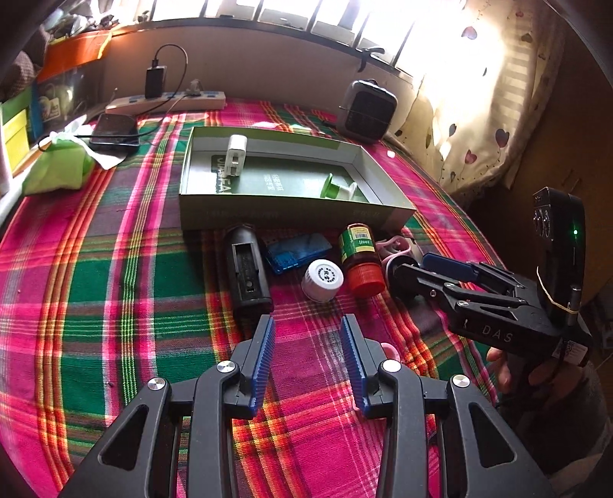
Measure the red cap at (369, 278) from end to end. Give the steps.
Real size ≈ 2.7 cm
Endpoints: (348, 284), (383, 276)
Size in pixels = sqrt((383 - 348)^2 + (284 - 276)^2) = 36 px
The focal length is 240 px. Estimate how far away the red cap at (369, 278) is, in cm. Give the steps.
Depth = focal length * real size / size in pixels = 240 * 2.7 / 36 = 18.0 cm
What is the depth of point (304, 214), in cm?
20.1
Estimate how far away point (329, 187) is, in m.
0.245
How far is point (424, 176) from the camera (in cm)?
46.7
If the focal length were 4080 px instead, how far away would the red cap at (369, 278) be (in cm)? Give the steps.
Depth = focal length * real size / size in pixels = 4080 * 2.7 / 36 = 306.0 cm
